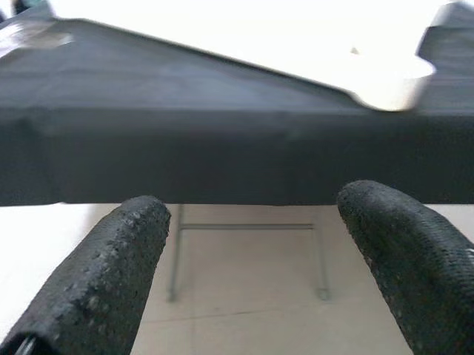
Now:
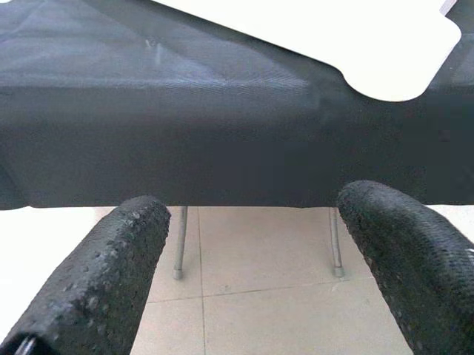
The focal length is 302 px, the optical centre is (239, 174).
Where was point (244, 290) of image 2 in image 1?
[233, 311]
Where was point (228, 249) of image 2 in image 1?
[219, 273]
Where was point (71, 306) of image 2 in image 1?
on the gripper
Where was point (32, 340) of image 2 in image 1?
on the gripper
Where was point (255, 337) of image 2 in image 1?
out of view
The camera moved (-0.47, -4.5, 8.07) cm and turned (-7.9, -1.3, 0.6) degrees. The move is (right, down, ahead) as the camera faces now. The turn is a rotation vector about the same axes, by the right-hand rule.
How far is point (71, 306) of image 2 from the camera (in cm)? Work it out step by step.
Same point in image 1: it moves with the camera, so can't triangulate
Depth: about 5.4 cm
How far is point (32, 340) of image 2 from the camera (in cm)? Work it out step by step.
Same point in image 1: it moves with the camera, so can't triangulate
Depth: about 5.0 cm
